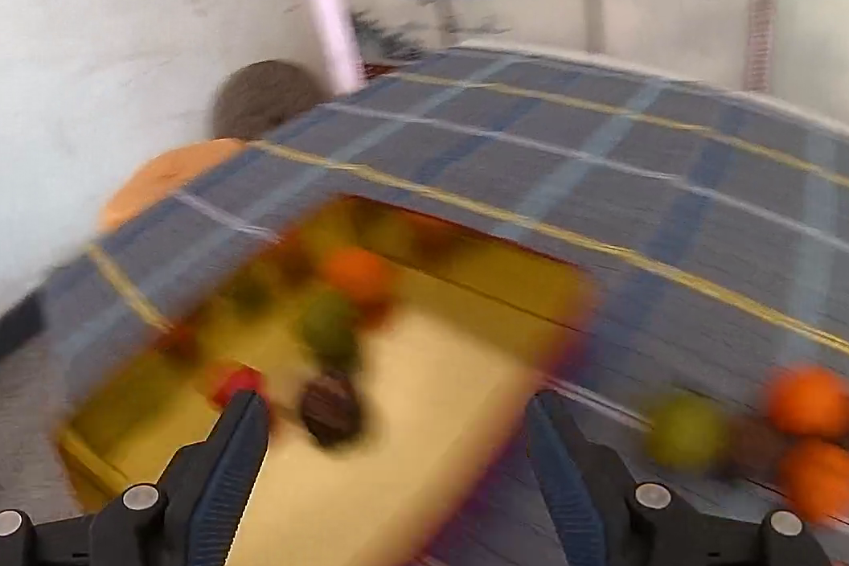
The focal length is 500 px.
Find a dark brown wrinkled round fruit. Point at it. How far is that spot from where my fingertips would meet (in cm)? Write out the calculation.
Where the fingertips would meet: pixel (399, 405), depth ≈ 12.9 cm
Dark brown wrinkled round fruit: pixel (328, 400), depth ≈ 22.5 cm
Forward = object depth - fingertip depth = 22.5 - 12.9 = 9.6 cm
Right of the fingertips ≈ -3.2 cm
Down from the fingertips ≈ 2.5 cm
Straight-line distance = √(forward² + right² + down²) = √(9.6² + (-3.2)² + 2.5²) = 10.4 cm
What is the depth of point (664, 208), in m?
0.319
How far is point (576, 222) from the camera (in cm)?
32.6
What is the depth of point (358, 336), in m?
0.282
